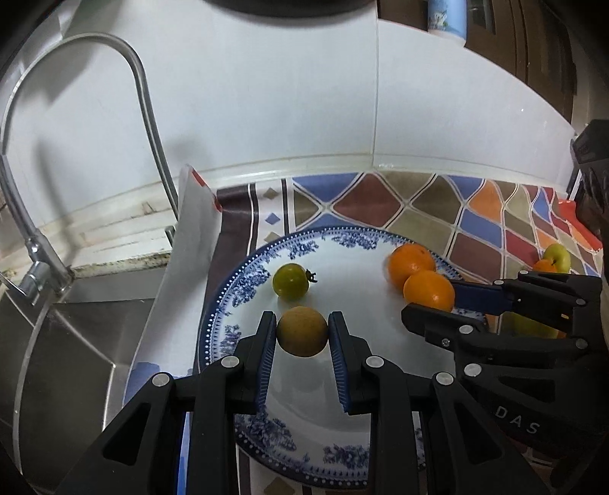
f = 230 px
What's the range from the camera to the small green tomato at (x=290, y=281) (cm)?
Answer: 17.3 centimeters
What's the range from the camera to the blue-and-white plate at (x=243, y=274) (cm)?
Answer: 19.4 centimeters
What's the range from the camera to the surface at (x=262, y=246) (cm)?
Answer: 21.6 centimeters
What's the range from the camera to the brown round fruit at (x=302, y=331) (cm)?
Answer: 10.6 centimeters
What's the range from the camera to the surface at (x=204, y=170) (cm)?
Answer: 25.9 centimeters
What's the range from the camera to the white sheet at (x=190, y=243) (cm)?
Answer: 18.7 centimeters
